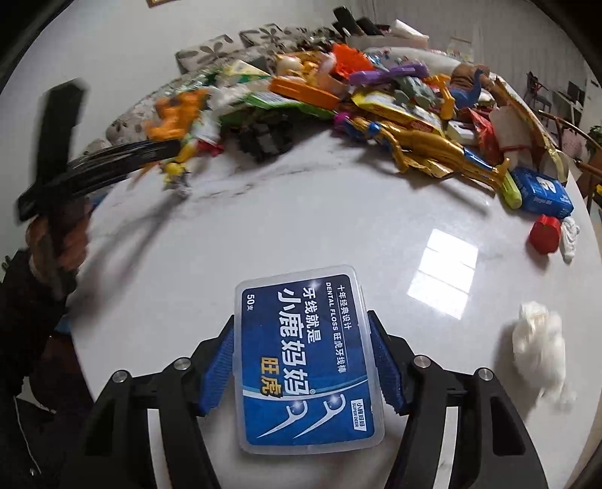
**Question:** What is the distance between the point at <317, 295> and the point at <316, 353>, measured point to point, in centimetres? No need to be exact.
**Answer:** 3

**Question:** What's the z-distance of the dental floss box at pixel <305, 361> from the camera, in centimetres? No need to be exact. Don't guess: give skip if it isn't shown.
**Answer:** 9

